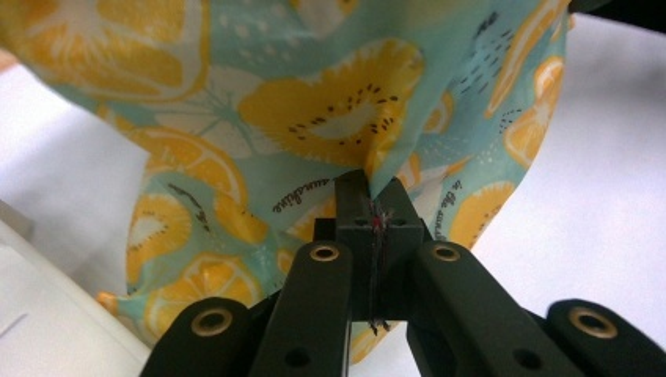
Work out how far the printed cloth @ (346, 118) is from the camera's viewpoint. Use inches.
3.8 in.
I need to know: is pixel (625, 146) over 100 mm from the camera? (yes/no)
Yes
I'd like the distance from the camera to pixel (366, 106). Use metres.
Maybe 0.097 m.
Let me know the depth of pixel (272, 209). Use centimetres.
Looks like 12.0 cm.
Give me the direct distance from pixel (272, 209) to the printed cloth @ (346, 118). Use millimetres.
roughly 44 mm
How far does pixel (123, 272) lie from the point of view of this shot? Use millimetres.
Depth: 175 mm.
